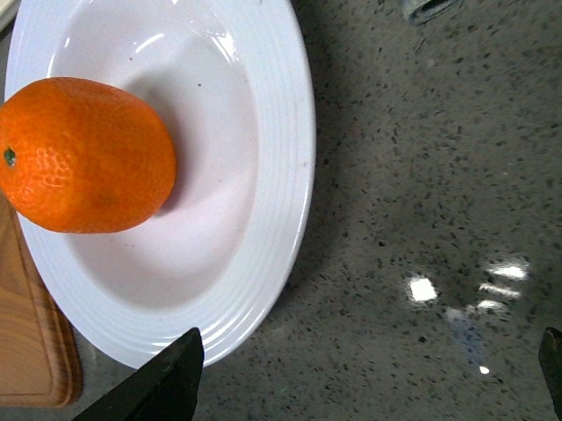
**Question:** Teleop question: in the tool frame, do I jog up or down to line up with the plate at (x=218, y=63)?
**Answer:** Up

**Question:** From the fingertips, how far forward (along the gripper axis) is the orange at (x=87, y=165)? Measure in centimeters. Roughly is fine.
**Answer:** 8 centimeters

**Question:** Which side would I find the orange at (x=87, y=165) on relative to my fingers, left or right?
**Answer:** Left

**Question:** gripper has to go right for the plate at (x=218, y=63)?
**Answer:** No

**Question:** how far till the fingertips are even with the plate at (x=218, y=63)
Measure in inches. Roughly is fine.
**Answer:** 5 inches

